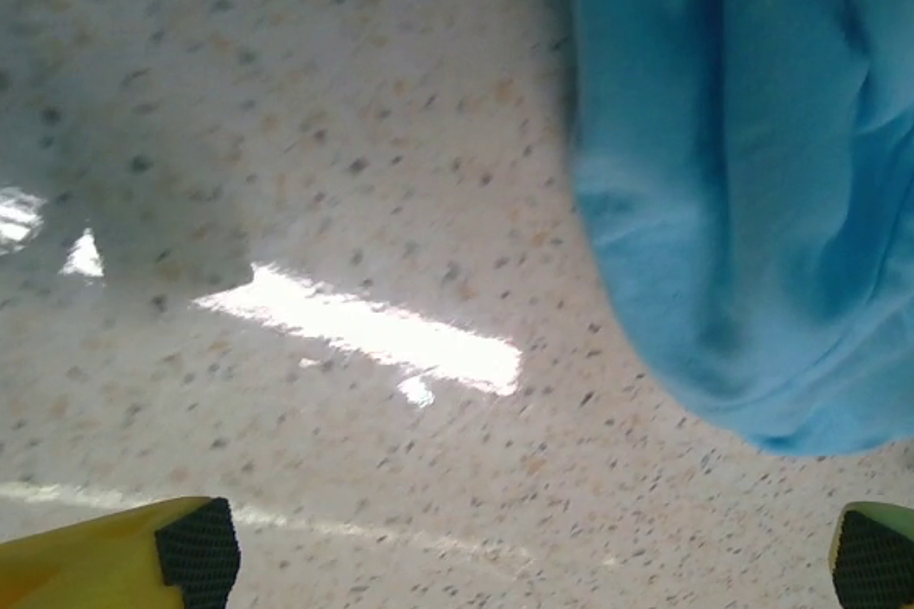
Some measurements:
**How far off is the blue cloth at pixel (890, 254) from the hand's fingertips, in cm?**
About 10.3 cm.

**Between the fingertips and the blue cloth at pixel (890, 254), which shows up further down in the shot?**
The fingertips.

